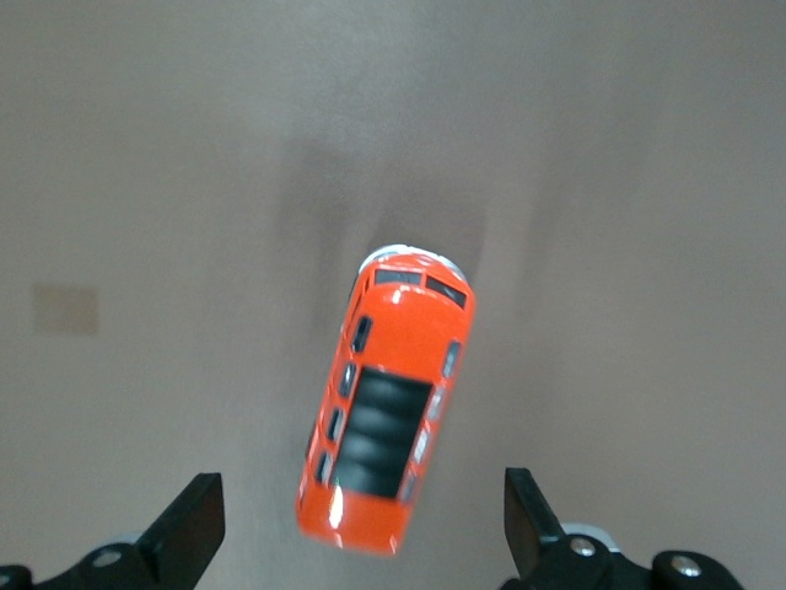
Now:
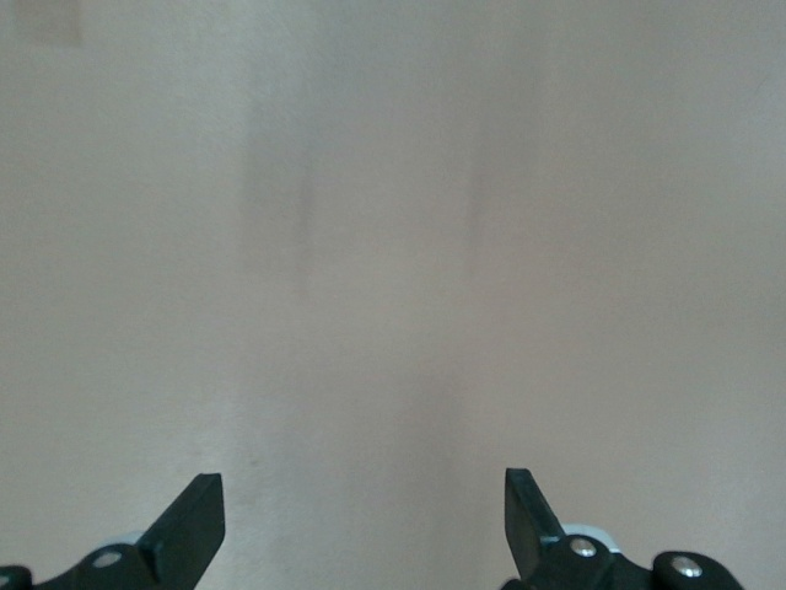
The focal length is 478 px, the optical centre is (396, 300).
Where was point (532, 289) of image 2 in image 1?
out of view
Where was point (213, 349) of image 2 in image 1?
out of view
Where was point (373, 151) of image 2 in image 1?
hidden
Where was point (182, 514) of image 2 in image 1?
on the gripper
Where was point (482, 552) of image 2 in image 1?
out of view
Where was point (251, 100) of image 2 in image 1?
[264, 400]
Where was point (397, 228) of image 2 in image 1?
[417, 535]
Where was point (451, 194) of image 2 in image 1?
[484, 503]
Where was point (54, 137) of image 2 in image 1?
[61, 431]
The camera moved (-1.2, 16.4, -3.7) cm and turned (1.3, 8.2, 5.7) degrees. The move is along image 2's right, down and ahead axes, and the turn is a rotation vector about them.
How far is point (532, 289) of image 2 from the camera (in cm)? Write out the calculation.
Same point in image 1: out of view, so can't triangulate
Depth by eye ≈ 29.1 cm
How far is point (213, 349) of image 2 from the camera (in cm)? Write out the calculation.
Same point in image 1: out of view, so can't triangulate
Depth by eye ≈ 25.9 cm
